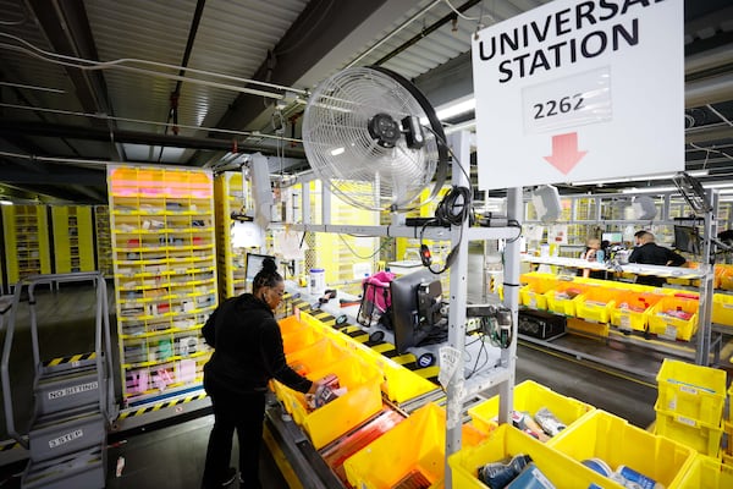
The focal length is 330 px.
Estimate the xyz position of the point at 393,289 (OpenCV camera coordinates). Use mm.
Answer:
(143, 232, 1729)

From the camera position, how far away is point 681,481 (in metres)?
1.24

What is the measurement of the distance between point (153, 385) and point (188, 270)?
1.46 metres

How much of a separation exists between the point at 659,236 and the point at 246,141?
11.8 m

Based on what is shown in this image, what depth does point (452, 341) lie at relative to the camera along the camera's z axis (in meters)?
1.22

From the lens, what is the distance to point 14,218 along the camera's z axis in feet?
29.7

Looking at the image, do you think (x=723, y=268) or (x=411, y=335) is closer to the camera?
(x=411, y=335)

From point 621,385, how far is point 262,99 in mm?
5587

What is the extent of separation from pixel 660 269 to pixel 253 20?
5529mm

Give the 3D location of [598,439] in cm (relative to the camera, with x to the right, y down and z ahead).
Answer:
(123, 103, 176)

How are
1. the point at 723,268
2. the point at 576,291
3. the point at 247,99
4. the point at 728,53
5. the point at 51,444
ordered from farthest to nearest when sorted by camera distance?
the point at 723,268, the point at 576,291, the point at 247,99, the point at 51,444, the point at 728,53

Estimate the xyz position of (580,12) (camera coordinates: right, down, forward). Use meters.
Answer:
(0.64, -0.69, 1.00)

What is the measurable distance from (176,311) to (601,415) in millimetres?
4361

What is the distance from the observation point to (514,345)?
58.1 inches

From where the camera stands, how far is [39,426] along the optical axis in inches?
109

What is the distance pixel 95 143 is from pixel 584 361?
9783 mm

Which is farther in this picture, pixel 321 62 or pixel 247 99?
pixel 247 99

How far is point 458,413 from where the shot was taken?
4.06 ft

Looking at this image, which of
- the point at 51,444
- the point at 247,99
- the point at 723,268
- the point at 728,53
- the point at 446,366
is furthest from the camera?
the point at 723,268

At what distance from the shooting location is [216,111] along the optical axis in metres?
4.64

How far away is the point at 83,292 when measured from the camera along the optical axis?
9867mm

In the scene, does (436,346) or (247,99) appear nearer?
(436,346)

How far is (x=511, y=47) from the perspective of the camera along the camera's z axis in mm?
1150
